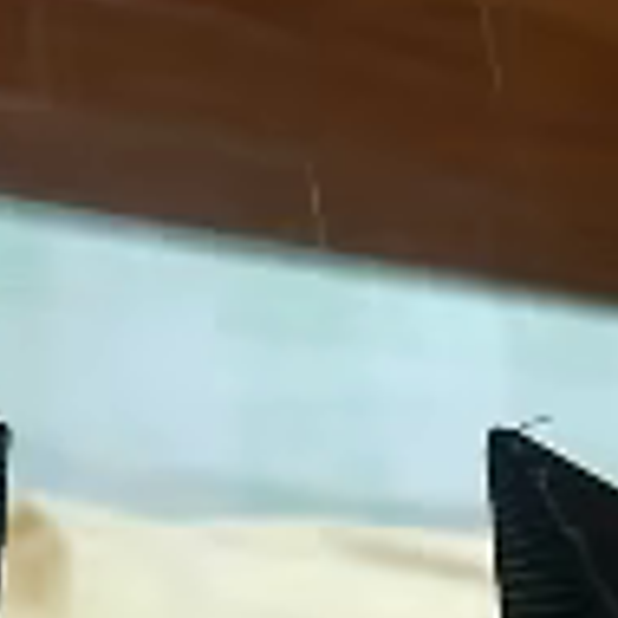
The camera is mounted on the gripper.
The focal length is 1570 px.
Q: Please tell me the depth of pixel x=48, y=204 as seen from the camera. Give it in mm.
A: 325 millimeters or so.
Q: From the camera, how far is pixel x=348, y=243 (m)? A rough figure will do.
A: About 0.37 meters from the camera.
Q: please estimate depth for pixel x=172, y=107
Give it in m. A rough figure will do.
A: About 0.35 meters.
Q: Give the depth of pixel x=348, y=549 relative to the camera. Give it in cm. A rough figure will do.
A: Roughly 33 centimeters from the viewpoint.
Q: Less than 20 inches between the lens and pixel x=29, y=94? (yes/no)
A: Yes.
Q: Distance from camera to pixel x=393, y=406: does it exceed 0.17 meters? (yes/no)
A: Yes.
